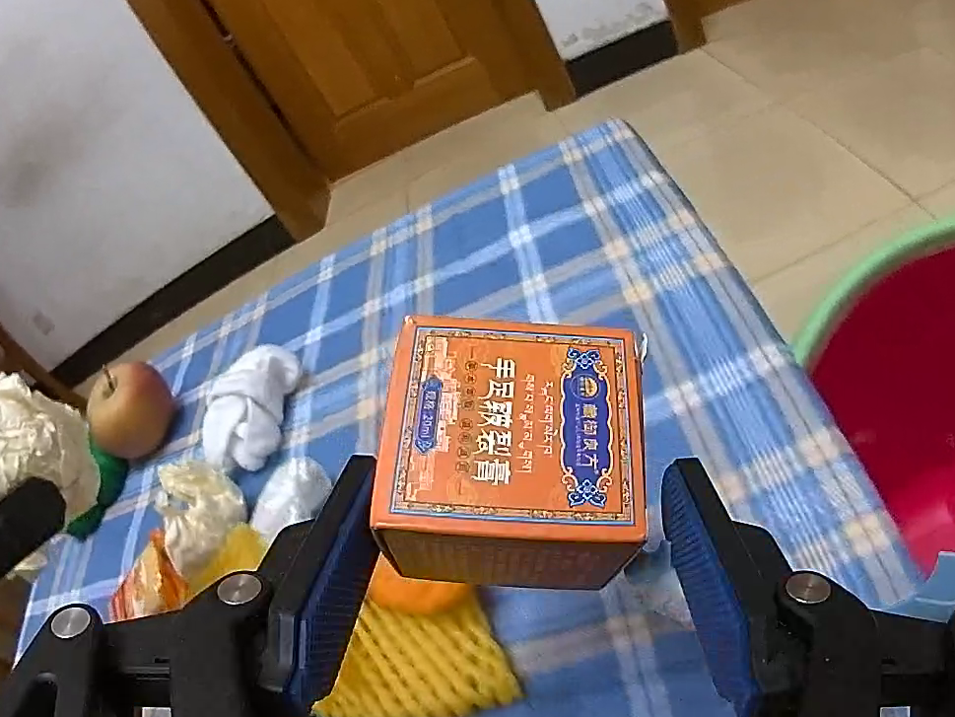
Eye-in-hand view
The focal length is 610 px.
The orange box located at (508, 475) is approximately 5 cm in width.
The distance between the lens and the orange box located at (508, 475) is 10 cm.
